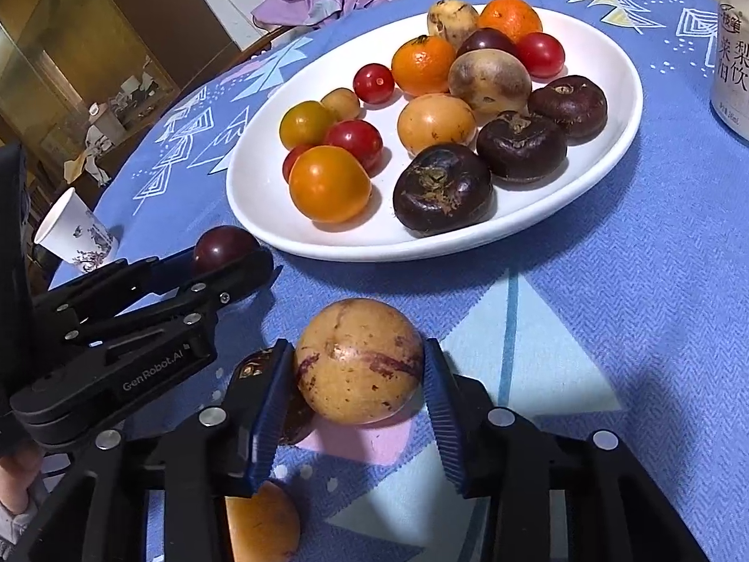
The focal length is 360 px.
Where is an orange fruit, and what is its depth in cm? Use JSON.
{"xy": [262, 538], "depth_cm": 9.3}
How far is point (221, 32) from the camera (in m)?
1.167
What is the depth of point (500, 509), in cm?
4.9
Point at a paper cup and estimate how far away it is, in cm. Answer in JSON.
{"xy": [73, 232], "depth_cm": 27.9}
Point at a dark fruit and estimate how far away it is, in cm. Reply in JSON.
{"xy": [297, 421], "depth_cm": 13.0}
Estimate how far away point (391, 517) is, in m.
0.103
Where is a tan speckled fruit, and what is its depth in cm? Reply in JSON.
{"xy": [359, 362], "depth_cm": 10.6}
